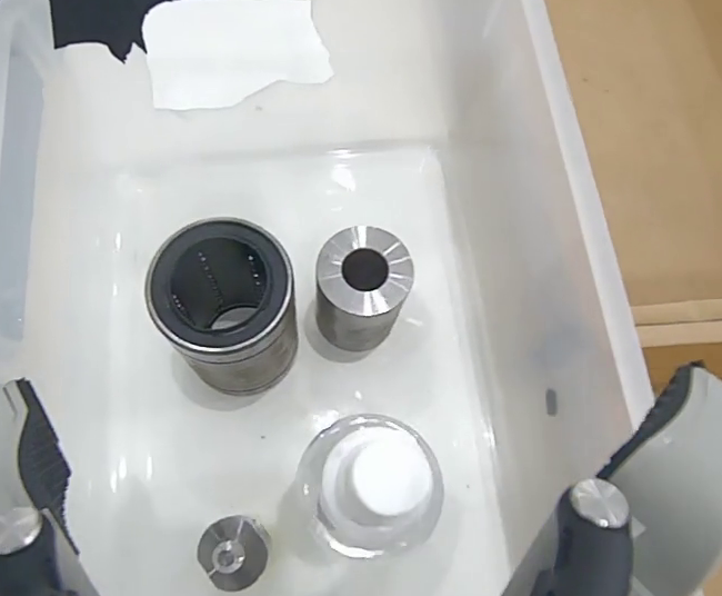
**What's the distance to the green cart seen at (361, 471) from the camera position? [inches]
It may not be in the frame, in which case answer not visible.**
not visible

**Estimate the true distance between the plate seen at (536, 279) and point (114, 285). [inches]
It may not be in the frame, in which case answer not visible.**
not visible

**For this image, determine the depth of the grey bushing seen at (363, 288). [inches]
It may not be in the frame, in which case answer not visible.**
roughly 8.6 inches

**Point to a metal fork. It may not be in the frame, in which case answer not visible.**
not visible

